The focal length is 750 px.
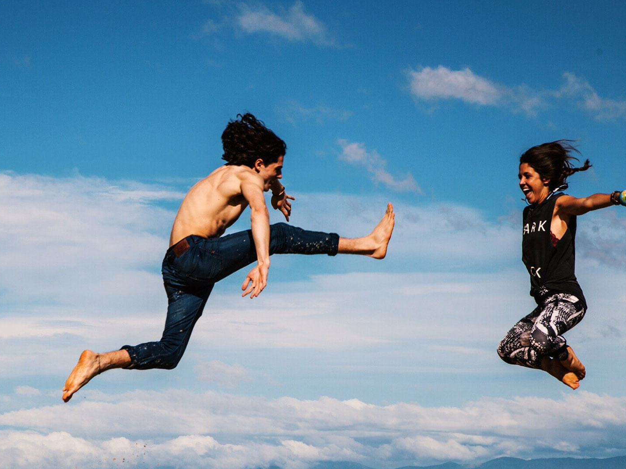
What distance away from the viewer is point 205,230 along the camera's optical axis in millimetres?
7864

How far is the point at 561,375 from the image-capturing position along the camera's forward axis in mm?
8530

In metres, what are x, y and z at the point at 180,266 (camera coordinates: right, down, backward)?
(-1.34, 0.33, -7.70)

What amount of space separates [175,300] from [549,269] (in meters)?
4.17

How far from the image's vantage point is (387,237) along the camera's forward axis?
330 inches

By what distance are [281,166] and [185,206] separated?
1189 millimetres

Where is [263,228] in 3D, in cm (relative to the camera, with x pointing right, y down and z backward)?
(-48, -6, -733)

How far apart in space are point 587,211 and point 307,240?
307cm

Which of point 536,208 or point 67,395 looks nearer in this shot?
point 67,395

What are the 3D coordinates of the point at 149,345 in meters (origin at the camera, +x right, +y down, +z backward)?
(-1.66, 1.13, -7.67)

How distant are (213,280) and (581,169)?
4527 mm

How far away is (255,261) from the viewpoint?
25.3 feet

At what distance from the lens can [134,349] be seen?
25.2ft

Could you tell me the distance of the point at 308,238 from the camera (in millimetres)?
7820

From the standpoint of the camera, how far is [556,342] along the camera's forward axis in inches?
315

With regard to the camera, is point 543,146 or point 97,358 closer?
point 97,358

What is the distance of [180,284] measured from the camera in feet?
25.9

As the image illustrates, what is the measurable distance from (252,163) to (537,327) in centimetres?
361

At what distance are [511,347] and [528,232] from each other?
1363mm

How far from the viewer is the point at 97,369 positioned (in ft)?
24.4
